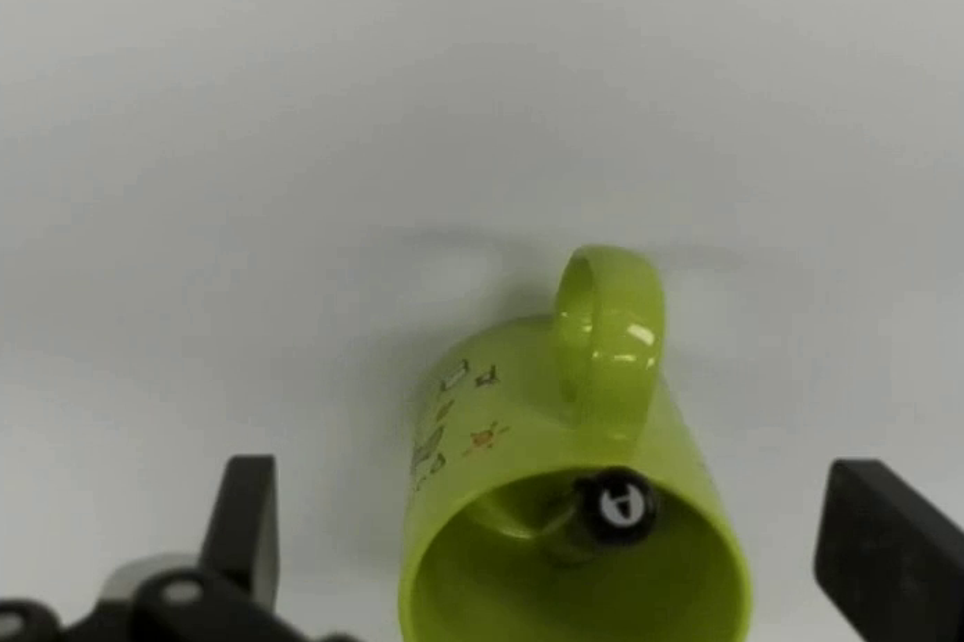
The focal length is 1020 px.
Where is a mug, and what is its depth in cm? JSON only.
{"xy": [541, 630], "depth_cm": 28.8}
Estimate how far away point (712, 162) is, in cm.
29.2
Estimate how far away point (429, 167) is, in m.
0.299
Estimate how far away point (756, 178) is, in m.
0.293
